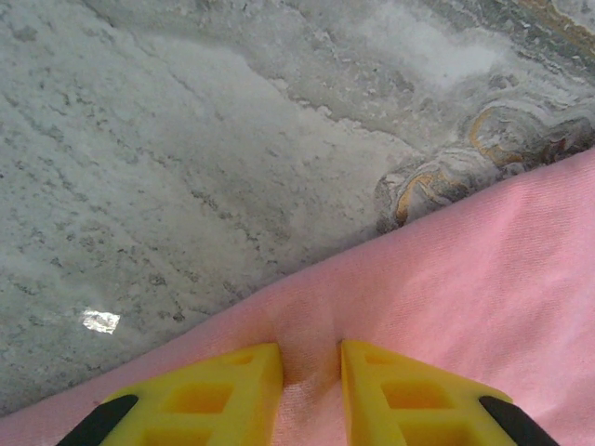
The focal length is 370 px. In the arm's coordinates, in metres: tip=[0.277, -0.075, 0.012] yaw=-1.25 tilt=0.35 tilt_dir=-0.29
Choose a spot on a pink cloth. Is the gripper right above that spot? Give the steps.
Pink cloth: at (480, 290)
Going straight down, the gripper lands at: (307, 360)
Error right in the picture ≈ 0.043 m
Error up in the picture ≈ 0.017 m
Picture right, in the arm's axes = (cos(yaw), sin(yaw)) = (cos(-1.25), sin(-1.25)) = (0.315, -0.949)
Picture up, in the arm's axes = (-sin(yaw), cos(yaw)) = (0.949, 0.315)
Move = error right × picture right + error up × picture up = 0.043 × (0.315, -0.949) + 0.017 × (0.949, 0.315) = (0.030, -0.035) m
Target = tip + move = (0.277, -0.075) + (0.030, -0.035) = (0.307, -0.110) m
Length of the move = √(0.030² + (-0.035)²) = 0.046 m
Lined up (within 0.02 m)? 0.046 ≥ 0.02, so no
